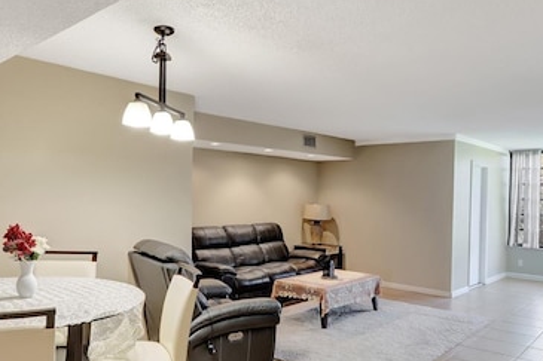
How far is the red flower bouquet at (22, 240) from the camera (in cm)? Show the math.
Endpoints: (5, 230), (46, 252)
Physical span ~ 24.2 cm
Apparent span = sqrt((46 - 5)**2 + (252 - 230)**2) = 47 px
Focal length ~ 450 px
Depth = focal length * physical span / apparent span = 450 * 24.2 / 47 = 231.7 cm
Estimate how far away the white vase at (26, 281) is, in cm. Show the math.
Endpoints: (26, 260), (26, 298)
Physical span ~ 20.4 cm
Apparent span = 298 - 260 = 38 px
Depth = focal length * physical span / apparent span = 450 * 20.4 / 38 = 241.6 cm
